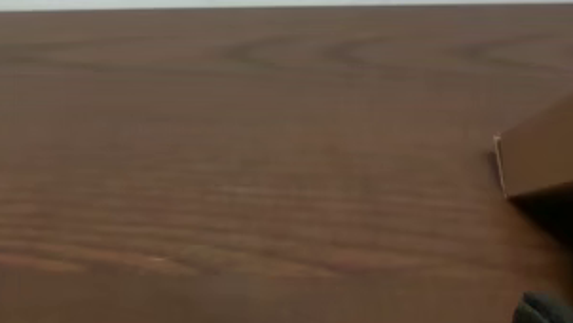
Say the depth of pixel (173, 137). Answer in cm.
42.3cm
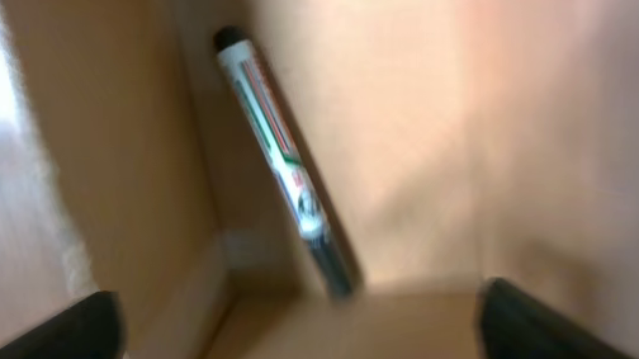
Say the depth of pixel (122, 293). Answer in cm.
13.9cm
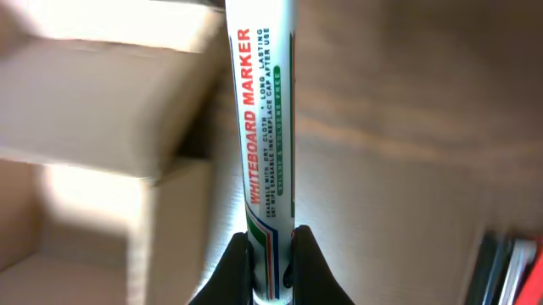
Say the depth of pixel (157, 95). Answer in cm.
21.1cm
